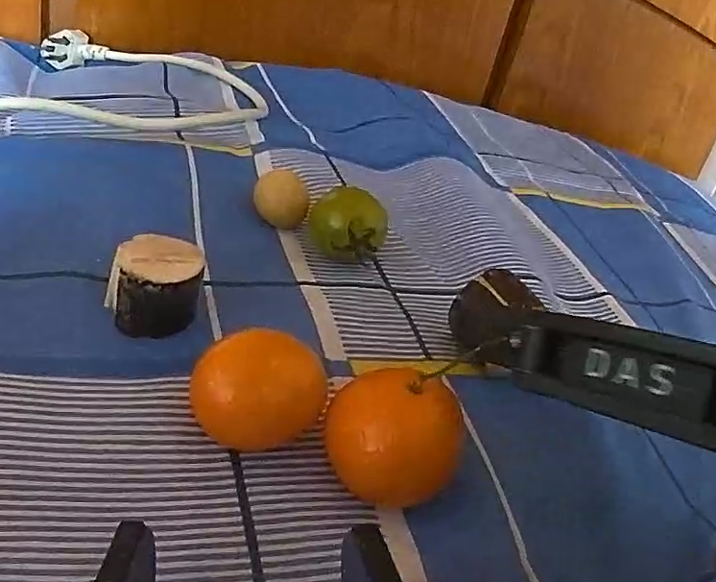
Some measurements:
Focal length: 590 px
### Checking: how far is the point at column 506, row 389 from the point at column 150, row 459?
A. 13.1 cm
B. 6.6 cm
A. 13.1 cm

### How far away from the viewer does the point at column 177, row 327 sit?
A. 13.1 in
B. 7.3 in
B. 7.3 in

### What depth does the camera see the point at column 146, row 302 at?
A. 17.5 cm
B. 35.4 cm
A. 17.5 cm

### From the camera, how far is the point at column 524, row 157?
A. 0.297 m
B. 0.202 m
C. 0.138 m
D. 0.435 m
D. 0.435 m

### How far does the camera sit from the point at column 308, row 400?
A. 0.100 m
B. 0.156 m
B. 0.156 m

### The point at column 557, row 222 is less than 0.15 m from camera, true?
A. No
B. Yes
A. No

